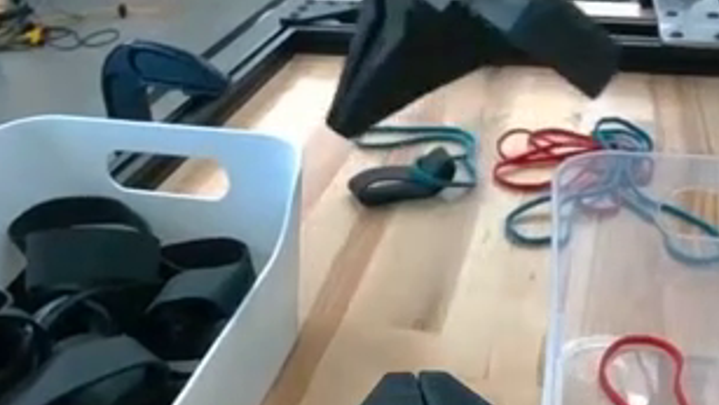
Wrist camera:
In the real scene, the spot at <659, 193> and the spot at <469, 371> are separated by 0.178 metres, point to point.
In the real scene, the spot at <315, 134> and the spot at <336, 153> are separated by 0.030 metres, point to point.
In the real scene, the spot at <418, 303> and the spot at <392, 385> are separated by 0.237 metres, point to point.
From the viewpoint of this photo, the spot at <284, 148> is 0.289 metres away.
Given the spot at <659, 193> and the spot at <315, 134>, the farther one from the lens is the spot at <315, 134>.
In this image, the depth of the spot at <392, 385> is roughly 0.099 metres.
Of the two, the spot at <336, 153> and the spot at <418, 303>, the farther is the spot at <336, 153>.
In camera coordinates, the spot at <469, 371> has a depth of 0.293 metres.
